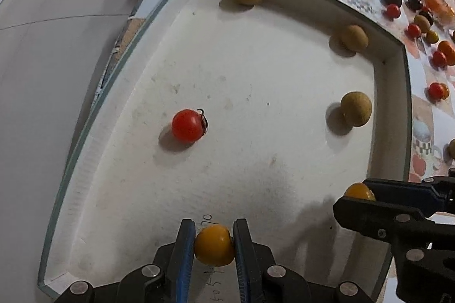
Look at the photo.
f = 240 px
Wider than 5 cm? I mean the red cherry tomato seen at 189,124.
=> Nope.
what depth is the white tray at
[cm] Digits only.
=> 16.8
